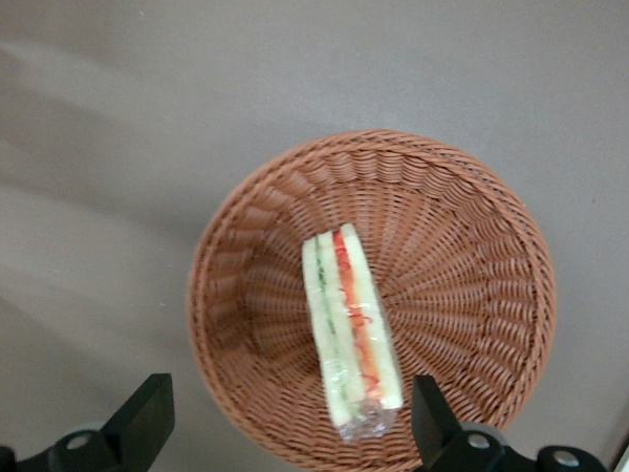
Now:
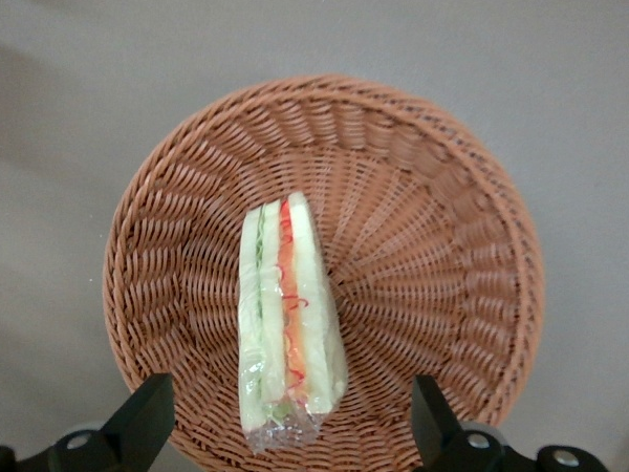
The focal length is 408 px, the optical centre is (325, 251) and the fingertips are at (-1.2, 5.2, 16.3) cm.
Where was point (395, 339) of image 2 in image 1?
[432, 339]
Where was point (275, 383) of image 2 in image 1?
[358, 387]
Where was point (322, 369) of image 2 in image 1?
[392, 373]
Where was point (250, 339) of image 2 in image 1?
[329, 352]
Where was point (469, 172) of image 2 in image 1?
[492, 204]
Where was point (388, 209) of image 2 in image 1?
[422, 232]
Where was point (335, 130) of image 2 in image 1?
[376, 170]
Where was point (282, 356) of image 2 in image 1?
[357, 365]
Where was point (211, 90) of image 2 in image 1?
[262, 136]
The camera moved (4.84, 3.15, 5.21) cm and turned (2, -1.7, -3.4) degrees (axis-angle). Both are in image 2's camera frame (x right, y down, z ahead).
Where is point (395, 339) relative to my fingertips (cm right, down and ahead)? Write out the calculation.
Same point in image 1: (432, 339)
Lens distortion: small
With the camera's turn undone = (432, 339) rotated by (-2, 1.7, 3.4) degrees = (440, 361)
Shift in x = 440 − 395 = 45 px
Pixels from centre = 440 − 325 = 115 px
Depth = (focal length × move right − pixels from centre × move ahead) ÷ shift = (408 × 4.84 − 115 × 5.21) ÷ 45 = (1974.72 − 599.15) ÷ 45 = 1375.57 ÷ 45 = 30.6 cm
Right of the camera = (x − centre x) × depth ÷ focal length = (395 − 325) × 30.6 ÷ 408 = 5.2 cm
Down from the camera = (y − centre y) × depth ÷ focal length = (339 − 251) × 30.6 ÷ 408 = 6.6 cm
Offset = (right, down, depth) − fingertips = (5.2, 6.6, 30.6) − (-1.2, 5.2, 16.3) = (6.4, 1.4, 14.3) cm
If I closed now, would that point be between the fingertips? no
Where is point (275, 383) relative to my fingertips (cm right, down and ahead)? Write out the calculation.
Same point in image 1: (358, 387)
Lens distortion: small
With the camera's turn undone = (358, 387) rotated by (-2, 1.7, 3.4) degrees = (362, 406)
Shift in x = 362 − 275 = 87 px
Pixels from centre = 362 − 325 = 37 px
Depth = (focal length × move right − pixels from centre × move ahead) ÷ shift = (408 × 4.84 − 37 × 5.21) ÷ 87 = (1974.72 − 192.77) ÷ 87 = 1781.95 ÷ 87 = 20.5 cm
Right of the camera = (x − centre x) × depth ÷ focal length = (275 − 325) × 20.5 ÷ 408 = -2.5 cm
Down from the camera = (y − centre y) × depth ÷ focal length = (383 − 251) × 20.5 ÷ 408 = 6.6 cm
Offset = (right, down, depth) − fingertips = (-2.5, 6.6, 20.5) − (-1.2, 5.2, 16.3) = (-1.3, 1.4, 4.2) cm
If I closed now, would that point be between the fingertips? no
